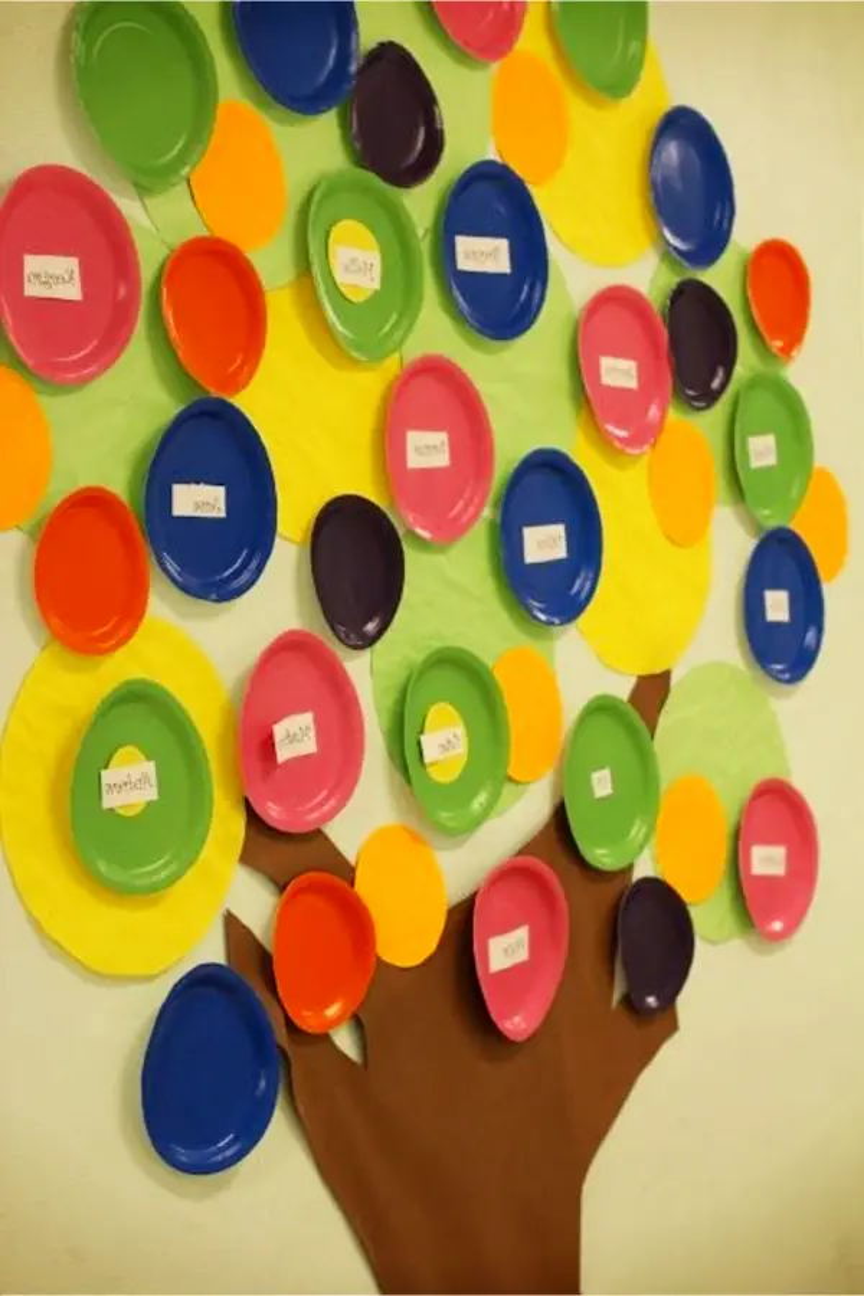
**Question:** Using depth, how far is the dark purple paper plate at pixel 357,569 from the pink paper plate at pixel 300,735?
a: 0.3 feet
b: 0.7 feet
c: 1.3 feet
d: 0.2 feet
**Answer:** b

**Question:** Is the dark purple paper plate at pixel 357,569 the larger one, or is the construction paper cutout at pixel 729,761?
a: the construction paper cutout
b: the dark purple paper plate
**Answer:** a

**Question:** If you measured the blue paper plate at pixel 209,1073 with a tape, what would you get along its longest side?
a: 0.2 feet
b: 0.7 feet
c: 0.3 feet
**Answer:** b

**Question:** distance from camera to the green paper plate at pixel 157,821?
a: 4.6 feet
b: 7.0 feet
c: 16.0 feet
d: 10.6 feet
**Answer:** b

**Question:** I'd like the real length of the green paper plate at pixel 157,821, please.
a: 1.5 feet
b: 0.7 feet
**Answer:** b

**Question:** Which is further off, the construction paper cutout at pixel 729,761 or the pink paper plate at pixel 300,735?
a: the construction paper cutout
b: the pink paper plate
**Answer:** a

